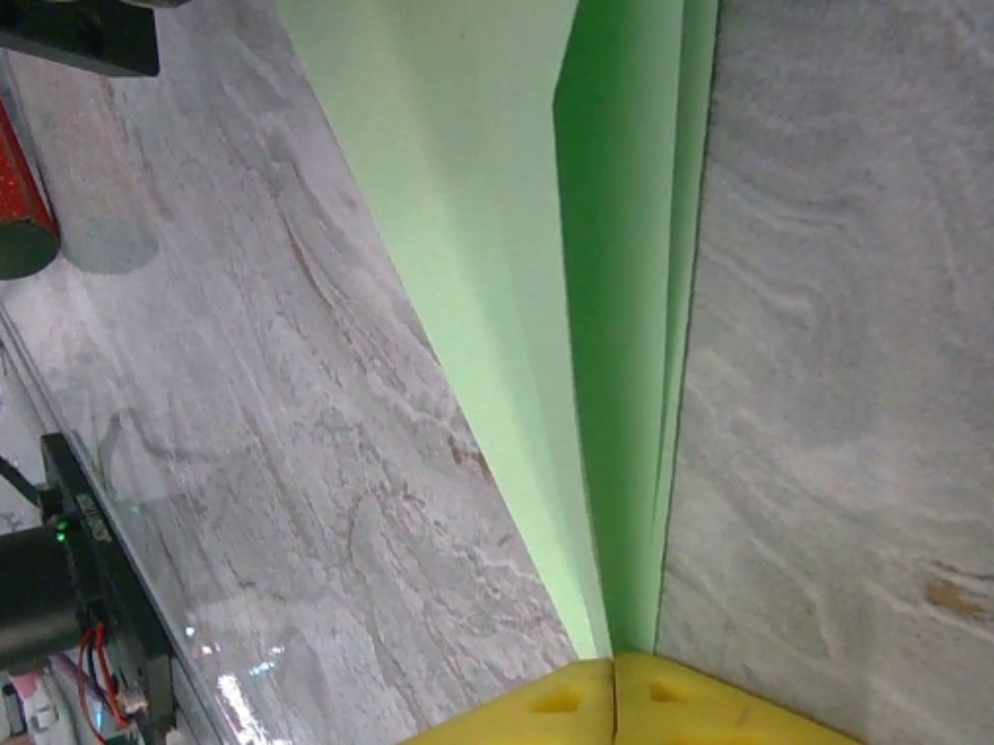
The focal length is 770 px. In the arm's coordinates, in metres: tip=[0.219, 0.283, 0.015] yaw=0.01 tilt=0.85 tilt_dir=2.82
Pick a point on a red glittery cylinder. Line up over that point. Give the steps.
Red glittery cylinder: pixel (20, 240)
Going straight down, the gripper lands at: (636, 687)
Offset right in the image ≈ -0.337 m
Offset up in the image ≈ 0.067 m
Image right, in the arm's axes = (cos(yaw), sin(yaw)) = (cos(0.01), sin(0.01)) = (1.000, 0.010)
Image up, in the arm's axes = (-sin(yaw), cos(yaw)) = (-0.010, 1.000)
Move = offset right * image right + offset up * image up = -0.337 * (1.000, 0.010) + 0.067 * (-0.010, 1.000) = (-0.338, 0.064) m
Goal = tip + move = (0.219, 0.283) + (-0.338, 0.064) = (-0.119, 0.347) m
Length of the move = sqrt((-0.338)^2 + 0.064^2) = 0.344 m
Already lined up (within 0.02 m)? 0.344 >= 0.02, so no
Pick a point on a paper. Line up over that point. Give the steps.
Paper: pixel (512, 89)
Going straight down, the gripper lands at: (636, 687)
Offset right in the image ≈ -0.013 m
Offset up in the image ≈ 0.072 m
Image right, in the arm's axes = (cos(yaw), sin(yaw)) = (cos(0.01), sin(0.01)) = (1.000, 0.010)
Image up, in the arm's axes = (-sin(yaw), cos(yaw)) = (-0.010, 1.000)
Move = offset right * image right + offset up * image up = -0.013 * (1.000, 0.010) + 0.072 * (-0.010, 1.000) = (-0.014, 0.072) m
Goal = tip + move = (0.219, 0.283) + (-0.014, 0.072) = (0.205, 0.355) m
Length of the move = sqrt((-0.014)^2 + 0.072^2) = 0.073 m
Already lined up (within 0.02 m)? 0.073 >= 0.02, so no
